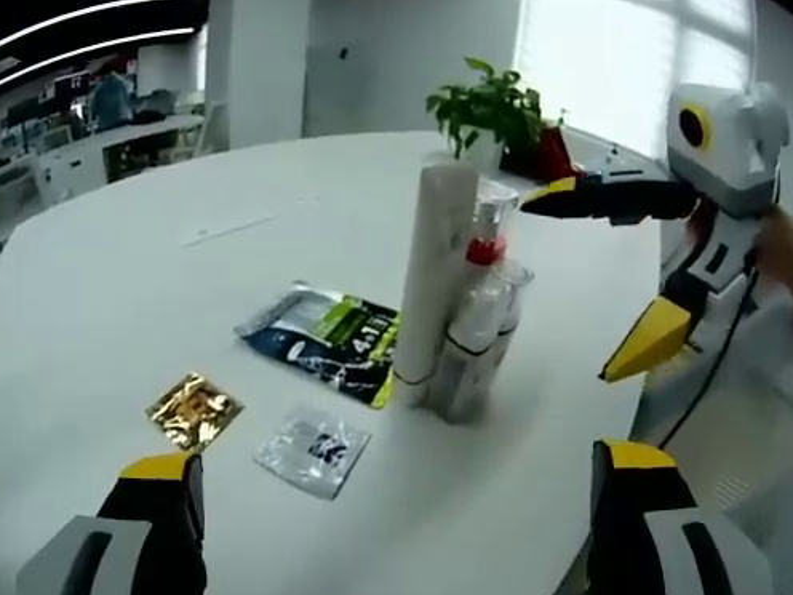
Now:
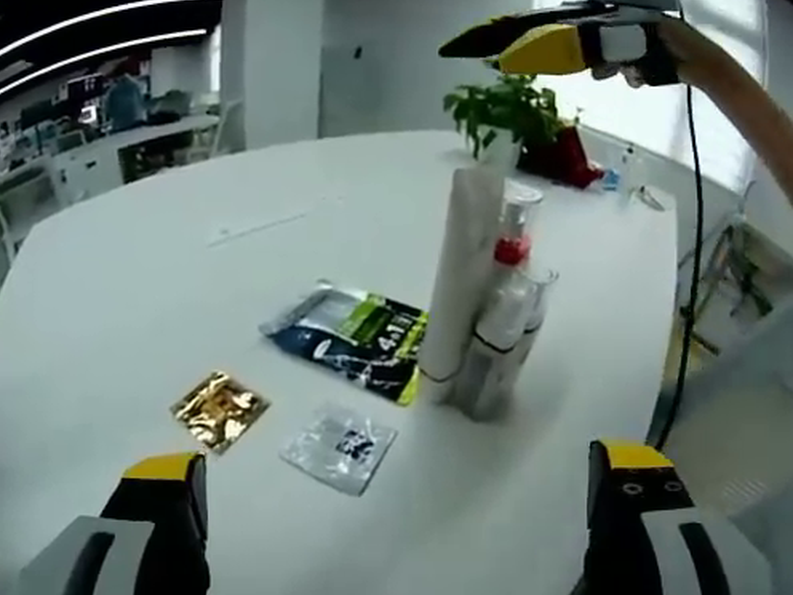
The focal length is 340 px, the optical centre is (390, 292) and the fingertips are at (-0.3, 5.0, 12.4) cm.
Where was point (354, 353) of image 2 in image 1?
[328, 355]
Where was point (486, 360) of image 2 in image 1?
[460, 363]
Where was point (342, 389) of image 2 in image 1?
[316, 391]
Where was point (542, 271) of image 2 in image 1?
[517, 271]
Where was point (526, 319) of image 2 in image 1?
[500, 320]
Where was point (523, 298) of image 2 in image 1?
[496, 299]
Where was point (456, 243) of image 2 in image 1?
[426, 243]
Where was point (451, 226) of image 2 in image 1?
[421, 225]
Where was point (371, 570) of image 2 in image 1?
[351, 574]
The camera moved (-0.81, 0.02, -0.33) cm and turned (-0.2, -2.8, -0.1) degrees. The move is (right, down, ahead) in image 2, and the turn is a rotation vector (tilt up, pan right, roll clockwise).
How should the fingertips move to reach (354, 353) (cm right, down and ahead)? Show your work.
Match in image 1: (328, 355)
Lens distortion: small
Without the rotation = (328, 355) rotated by (0.2, 2.8, 0.1) degrees = (345, 353)
Shift in x = 345 - 354 = -9 px, too small to triangulate
Depth by eye ~ 30.5 cm
Right of the camera = (x - centre x) * depth / focal length = (354 - 390) * 30.5 / 340 = -3.2 cm
Down from the camera = (y - centre y) * depth / focal length = (353 - 292) * 30.5 / 340 = 5.5 cm
Offset = (right, down, depth) - fingertips = (-3.2, 5.5, 30.5) - (-0.3, 5.0, 12.4) = (-2.9, 0.5, 18.1) cm
Would the fingertips close on that exact spot? no
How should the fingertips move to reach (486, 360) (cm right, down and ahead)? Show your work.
Match in image 1: (460, 363)
Lens distortion: small
Without the rotation = (460, 363) rotated by (0.2, 2.8, 0.1) degrees = (477, 363)
Shift in x = 477 - 486 = -9 px, too small to triangulate
Depth by eye ~ 21.7 cm
Right of the camera ~ 6.4 cm
Down from the camera ~ 4.5 cm
Offset = (right, down, depth) - fingertips = (6.4, 4.5, 21.7) - (-0.3, 5.0, 12.4) = (6.7, -0.5, 9.3) cm
Would the fingertips close on that exact spot? no
